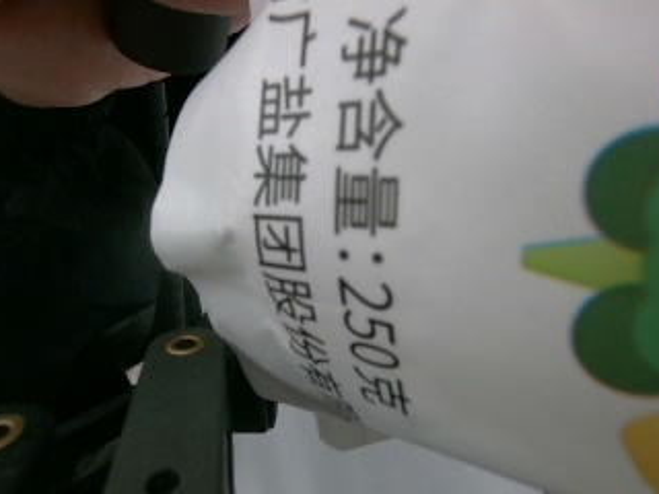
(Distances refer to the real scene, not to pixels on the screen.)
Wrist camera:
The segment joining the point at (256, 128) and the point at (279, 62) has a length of 1 centimeter.
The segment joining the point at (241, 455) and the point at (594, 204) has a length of 22 centimeters.
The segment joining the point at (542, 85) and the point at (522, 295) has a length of 2 centimeters.
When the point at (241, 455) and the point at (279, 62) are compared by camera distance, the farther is the point at (241, 455).
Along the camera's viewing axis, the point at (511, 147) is 5 centimeters out.
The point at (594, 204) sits 5 centimeters from the camera.
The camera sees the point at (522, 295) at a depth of 5 centimeters.
